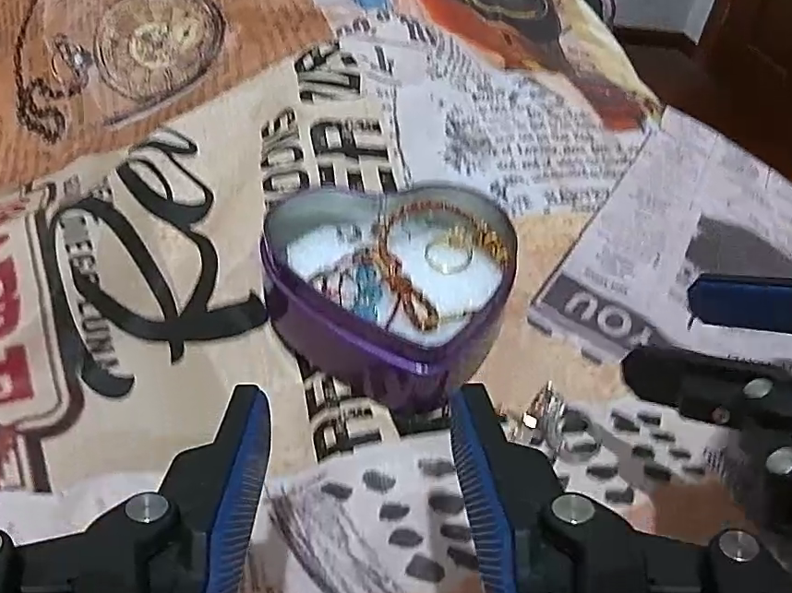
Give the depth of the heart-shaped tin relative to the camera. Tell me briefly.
Maybe 8 in.
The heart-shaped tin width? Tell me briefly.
3 in, roughly.
